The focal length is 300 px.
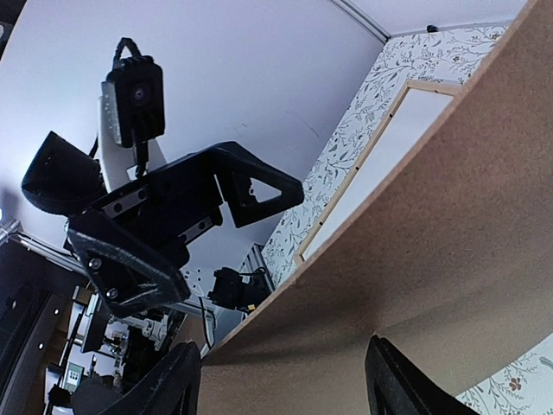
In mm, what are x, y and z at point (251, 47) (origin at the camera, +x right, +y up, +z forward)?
(-66, 401, 670)

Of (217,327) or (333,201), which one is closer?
(333,201)

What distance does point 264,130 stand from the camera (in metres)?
0.763

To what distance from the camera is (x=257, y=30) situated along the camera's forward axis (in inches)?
25.87

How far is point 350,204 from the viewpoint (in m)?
0.567

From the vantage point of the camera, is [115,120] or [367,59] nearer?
[115,120]

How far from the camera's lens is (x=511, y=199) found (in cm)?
6.1

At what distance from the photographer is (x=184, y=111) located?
0.690 meters

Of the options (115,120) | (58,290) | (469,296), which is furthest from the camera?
(58,290)

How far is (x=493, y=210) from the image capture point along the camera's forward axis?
6.3 centimetres

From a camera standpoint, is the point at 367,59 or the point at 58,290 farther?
the point at 58,290

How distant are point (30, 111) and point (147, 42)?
0.371 metres

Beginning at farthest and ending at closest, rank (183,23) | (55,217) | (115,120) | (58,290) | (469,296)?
(58,290), (55,217), (183,23), (115,120), (469,296)

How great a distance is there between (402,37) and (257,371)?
79.3 centimetres

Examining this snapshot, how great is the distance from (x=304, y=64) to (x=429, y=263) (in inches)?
29.82

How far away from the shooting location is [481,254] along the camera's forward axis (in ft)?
0.240

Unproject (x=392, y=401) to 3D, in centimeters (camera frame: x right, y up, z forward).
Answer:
(3.4, -5.7, 6.9)

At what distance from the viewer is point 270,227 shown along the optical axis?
2.868ft

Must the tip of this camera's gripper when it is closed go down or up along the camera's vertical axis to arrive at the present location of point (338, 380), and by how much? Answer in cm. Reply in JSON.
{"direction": "down", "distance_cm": 2.1}

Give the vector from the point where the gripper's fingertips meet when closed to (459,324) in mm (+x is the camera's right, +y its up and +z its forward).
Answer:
(74, 3, 6)

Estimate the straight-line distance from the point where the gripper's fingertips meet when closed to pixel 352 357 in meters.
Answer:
0.027

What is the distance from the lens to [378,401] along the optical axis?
0.080 metres

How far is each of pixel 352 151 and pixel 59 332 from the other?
4.628 m

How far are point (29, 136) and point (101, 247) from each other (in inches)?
30.38

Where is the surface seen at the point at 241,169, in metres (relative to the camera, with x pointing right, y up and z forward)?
(-0.025, 0.025, 0.201)

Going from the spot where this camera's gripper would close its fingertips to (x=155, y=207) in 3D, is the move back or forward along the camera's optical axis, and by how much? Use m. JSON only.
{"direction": "forward", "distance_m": 0.099}

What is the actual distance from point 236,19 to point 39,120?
0.583m
